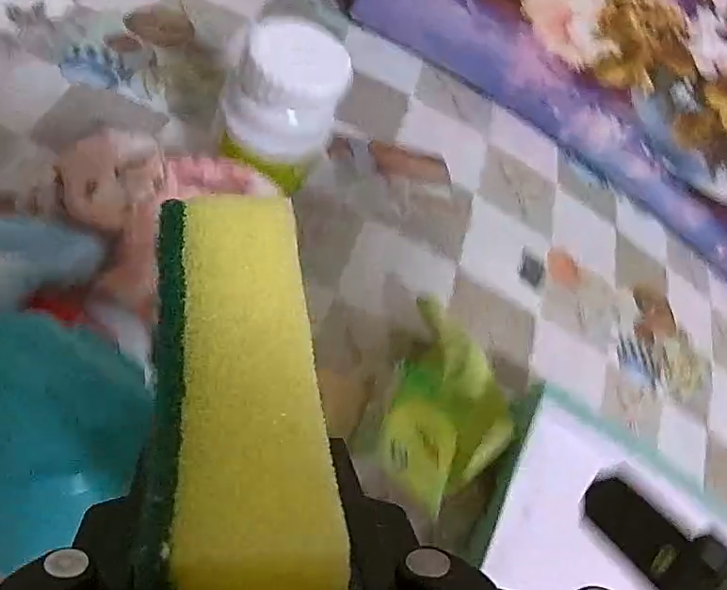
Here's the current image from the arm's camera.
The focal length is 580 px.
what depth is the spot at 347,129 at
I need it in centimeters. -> 37.7
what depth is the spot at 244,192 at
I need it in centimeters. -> 25.2
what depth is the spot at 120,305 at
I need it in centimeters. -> 22.4
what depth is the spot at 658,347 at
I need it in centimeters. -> 41.6
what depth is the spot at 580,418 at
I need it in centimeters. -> 32.8
